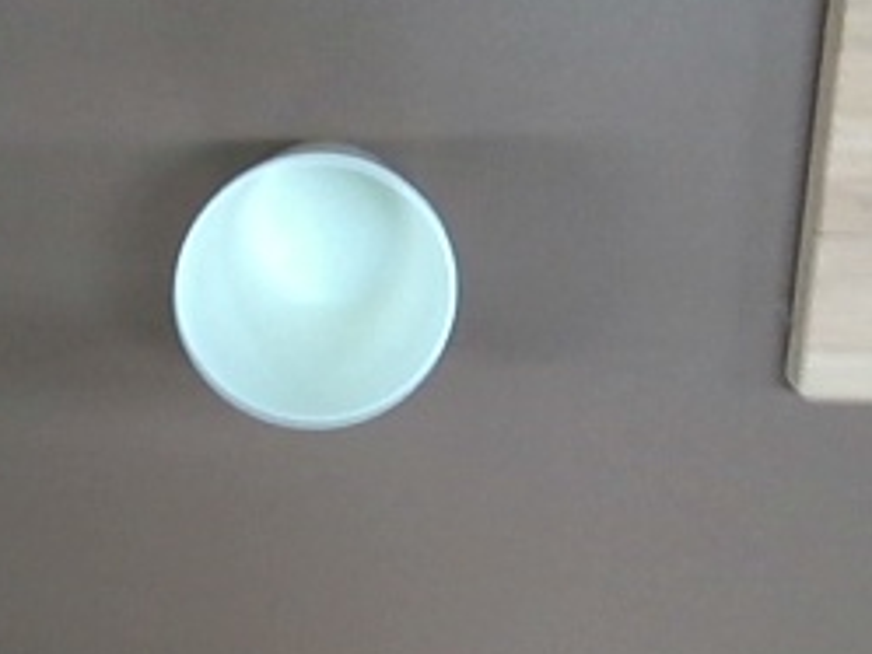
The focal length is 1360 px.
how wide would u say the white cup is
Answer in a sentence.
Edge to edge, the white cup spans 77 millimetres.
Estimate how far from the lens the white cup is. Answer in a sentence.
From the lens, the white cup is about 392 millimetres away.
